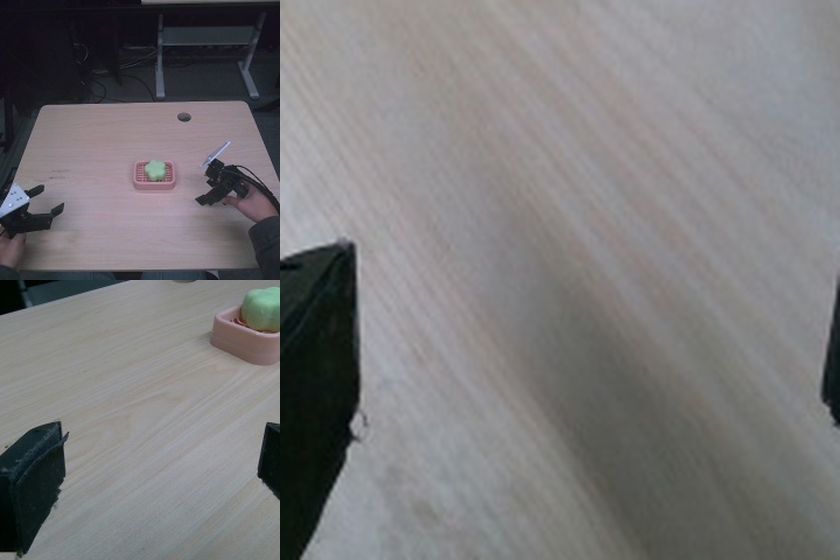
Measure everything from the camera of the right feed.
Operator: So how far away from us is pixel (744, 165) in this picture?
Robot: 144 millimetres
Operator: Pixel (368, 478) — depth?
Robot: 146 millimetres
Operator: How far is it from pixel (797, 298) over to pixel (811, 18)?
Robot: 56 millimetres
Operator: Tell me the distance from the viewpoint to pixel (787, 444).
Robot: 141 millimetres
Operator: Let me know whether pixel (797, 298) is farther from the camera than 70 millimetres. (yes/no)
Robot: yes
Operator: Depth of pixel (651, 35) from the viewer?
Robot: 146 millimetres
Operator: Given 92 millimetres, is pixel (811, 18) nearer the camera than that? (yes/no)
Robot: no
